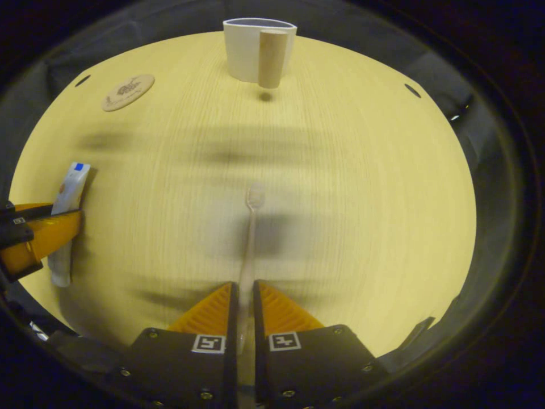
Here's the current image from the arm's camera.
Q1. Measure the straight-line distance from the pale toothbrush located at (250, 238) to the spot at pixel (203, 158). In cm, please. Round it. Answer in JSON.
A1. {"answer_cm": 9}

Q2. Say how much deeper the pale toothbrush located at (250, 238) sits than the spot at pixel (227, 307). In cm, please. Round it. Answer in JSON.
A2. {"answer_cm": 5}

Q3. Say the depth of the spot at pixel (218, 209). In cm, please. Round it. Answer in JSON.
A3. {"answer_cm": 15}

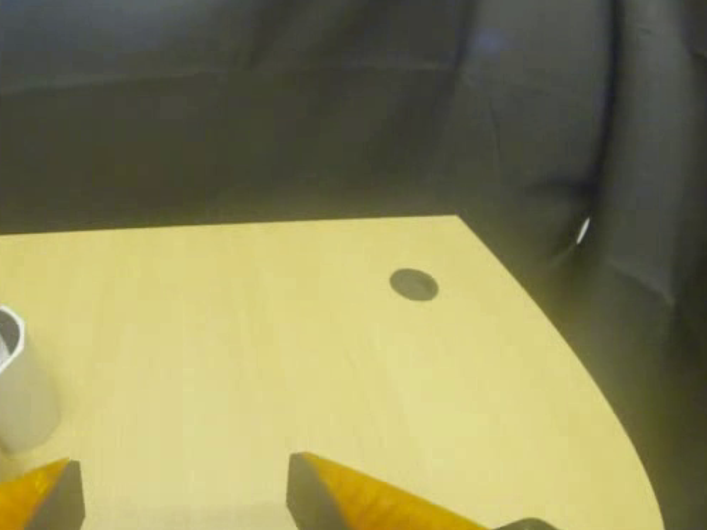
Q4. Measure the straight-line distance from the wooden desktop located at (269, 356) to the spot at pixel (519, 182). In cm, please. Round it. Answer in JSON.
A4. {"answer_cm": 56}

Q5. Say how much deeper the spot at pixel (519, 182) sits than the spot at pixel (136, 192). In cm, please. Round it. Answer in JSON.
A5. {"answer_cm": 15}

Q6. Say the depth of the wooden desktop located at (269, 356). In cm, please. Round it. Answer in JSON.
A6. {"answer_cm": 40}

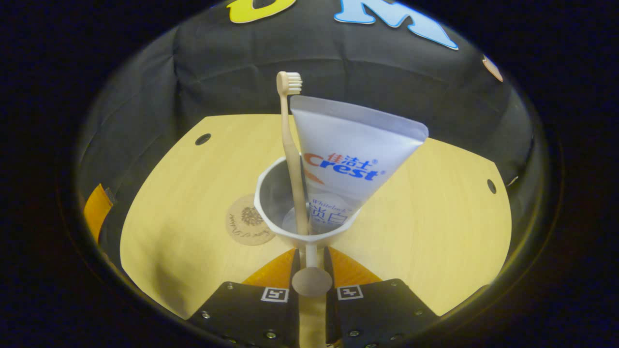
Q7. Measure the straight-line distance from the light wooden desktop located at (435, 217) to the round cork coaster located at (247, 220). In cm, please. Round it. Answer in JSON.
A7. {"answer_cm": 33}

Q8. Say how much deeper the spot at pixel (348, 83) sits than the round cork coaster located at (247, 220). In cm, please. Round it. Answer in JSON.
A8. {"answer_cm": 17}

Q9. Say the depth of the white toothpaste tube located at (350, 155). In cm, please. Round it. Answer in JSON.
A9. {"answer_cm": 6}

